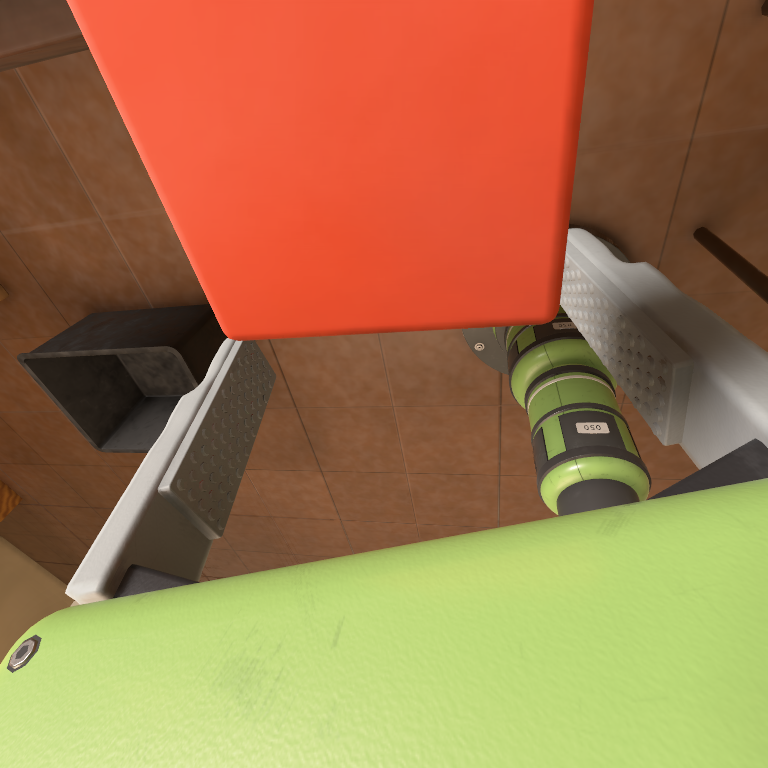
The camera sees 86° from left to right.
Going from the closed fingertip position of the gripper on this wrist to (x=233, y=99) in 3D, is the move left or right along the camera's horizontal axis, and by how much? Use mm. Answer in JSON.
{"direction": "left", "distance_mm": 19}

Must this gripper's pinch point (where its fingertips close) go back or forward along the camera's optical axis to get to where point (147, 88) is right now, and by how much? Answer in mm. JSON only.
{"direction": "back", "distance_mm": 105}

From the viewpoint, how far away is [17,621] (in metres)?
2.748

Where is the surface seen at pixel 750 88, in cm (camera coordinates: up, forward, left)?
(53.4, 74.5, -66.2)

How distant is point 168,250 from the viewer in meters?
1.143

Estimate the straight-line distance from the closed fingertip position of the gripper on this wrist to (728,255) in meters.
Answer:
0.936

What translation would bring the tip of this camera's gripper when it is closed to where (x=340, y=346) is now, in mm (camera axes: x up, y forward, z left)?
(90, 1117, 138)

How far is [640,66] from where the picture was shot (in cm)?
74.9

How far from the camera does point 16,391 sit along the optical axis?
5.454ft

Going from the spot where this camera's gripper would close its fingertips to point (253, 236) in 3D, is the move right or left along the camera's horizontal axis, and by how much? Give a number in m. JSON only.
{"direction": "left", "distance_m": 0.019}

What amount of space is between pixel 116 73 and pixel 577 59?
4.1 cm

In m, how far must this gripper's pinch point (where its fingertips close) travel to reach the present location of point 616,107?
0.934

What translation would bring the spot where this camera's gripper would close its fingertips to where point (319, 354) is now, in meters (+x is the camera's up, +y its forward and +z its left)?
(0.068, 1.150, 0.207)

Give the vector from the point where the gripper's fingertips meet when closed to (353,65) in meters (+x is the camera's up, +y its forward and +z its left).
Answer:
(0.003, -0.109, 0.007)

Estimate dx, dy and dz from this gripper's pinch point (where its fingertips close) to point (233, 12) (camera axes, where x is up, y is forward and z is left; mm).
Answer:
(6, -110, 17)

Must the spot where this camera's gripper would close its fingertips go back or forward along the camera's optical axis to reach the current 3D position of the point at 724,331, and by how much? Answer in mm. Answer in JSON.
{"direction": "back", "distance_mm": 70}

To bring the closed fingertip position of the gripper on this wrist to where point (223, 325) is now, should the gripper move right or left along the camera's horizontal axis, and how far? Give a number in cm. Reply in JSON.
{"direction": "left", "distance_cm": 2.6}

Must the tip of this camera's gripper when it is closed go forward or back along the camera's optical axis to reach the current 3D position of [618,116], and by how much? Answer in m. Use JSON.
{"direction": "forward", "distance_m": 0.656}
